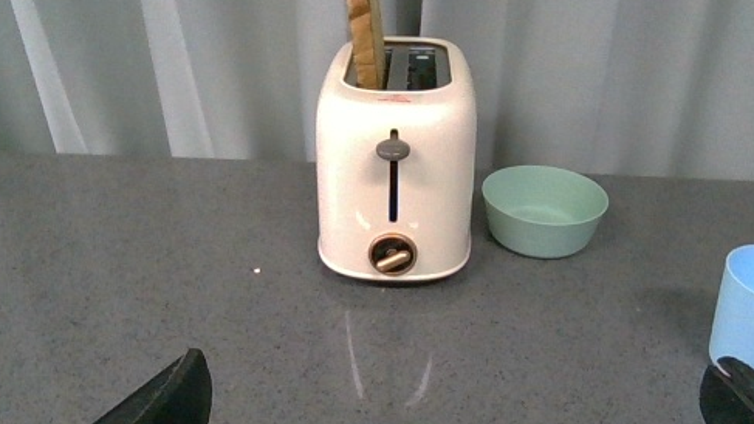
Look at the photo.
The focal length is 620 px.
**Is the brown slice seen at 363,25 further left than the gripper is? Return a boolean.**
true

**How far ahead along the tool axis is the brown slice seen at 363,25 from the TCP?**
434 mm

